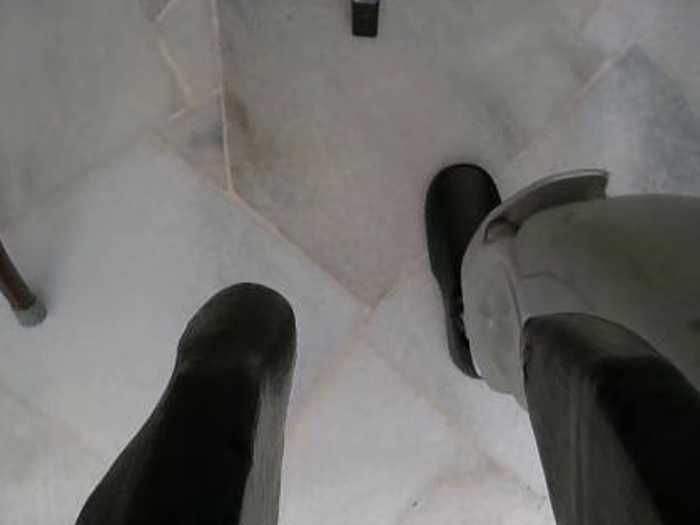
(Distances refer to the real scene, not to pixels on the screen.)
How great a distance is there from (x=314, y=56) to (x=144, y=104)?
0.162m

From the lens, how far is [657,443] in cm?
6.5

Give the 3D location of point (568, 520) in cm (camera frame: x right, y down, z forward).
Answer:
(2.9, 3.4, 8.8)

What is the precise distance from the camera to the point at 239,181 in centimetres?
63.1

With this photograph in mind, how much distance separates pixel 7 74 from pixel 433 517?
22.81 inches

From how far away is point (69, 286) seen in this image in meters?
0.650

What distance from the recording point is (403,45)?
0.609 meters

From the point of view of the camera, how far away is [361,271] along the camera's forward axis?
0.634 m

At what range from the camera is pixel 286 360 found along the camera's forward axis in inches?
3.60

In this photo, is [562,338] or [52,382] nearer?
[562,338]

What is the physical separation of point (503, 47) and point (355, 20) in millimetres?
133

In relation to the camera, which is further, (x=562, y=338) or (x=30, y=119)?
(x=30, y=119)

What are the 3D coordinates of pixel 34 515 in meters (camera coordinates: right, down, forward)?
(-0.323, 0.259, 0.682)

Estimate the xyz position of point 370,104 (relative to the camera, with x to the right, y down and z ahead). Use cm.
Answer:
(1.8, -14.1, 61.6)

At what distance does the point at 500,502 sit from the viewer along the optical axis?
2.128ft

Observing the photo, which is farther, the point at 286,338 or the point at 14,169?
the point at 14,169

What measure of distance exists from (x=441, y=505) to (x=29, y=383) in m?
0.423

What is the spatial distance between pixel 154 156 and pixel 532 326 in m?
0.581

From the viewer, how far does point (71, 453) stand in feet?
2.202

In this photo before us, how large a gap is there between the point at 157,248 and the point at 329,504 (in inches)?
11.82

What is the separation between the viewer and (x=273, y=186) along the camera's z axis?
63.0 cm
